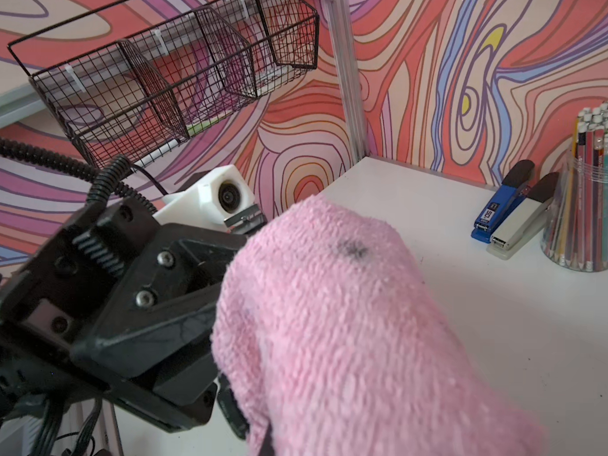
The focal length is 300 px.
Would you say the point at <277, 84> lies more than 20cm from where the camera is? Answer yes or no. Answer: yes
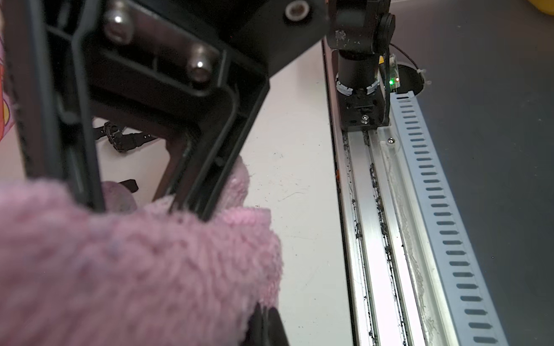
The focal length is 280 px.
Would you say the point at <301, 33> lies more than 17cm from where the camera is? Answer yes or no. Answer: no
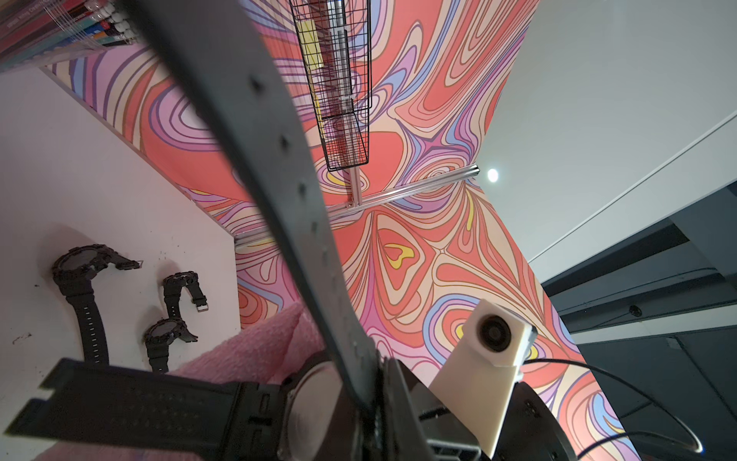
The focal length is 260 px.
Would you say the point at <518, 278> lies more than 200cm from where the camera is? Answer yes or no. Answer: no
